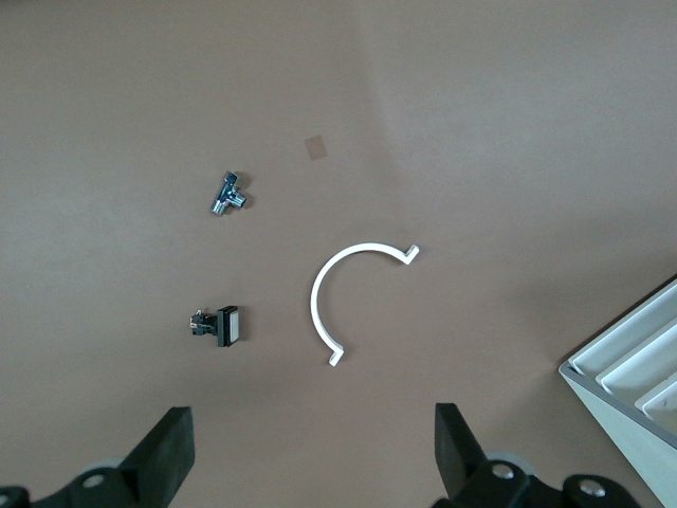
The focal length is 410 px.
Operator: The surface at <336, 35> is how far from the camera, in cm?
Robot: 54.1 cm
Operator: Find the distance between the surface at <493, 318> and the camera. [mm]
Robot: 578 mm
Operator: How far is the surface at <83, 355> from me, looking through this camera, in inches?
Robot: 22.5 in
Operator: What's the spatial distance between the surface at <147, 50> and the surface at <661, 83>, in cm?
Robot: 69.3 cm
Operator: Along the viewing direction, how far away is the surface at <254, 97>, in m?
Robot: 0.546 m
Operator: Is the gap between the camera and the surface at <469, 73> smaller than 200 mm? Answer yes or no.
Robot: no
